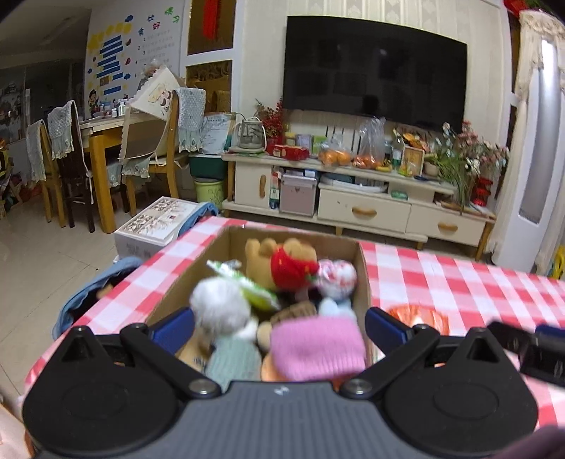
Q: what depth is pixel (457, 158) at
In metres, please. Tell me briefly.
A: The scene depth at pixel (457, 158) is 1.21 metres.
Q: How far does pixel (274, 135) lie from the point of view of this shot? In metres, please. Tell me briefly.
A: The range from the camera to pixel (274, 135) is 1.50 metres.
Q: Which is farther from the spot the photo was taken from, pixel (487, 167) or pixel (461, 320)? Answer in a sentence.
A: Seen from the camera, of pixel (487, 167) and pixel (461, 320) the further one is pixel (487, 167).
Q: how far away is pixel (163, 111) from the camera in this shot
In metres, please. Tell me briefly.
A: From the lens, pixel (163, 111) is about 1.22 metres away.
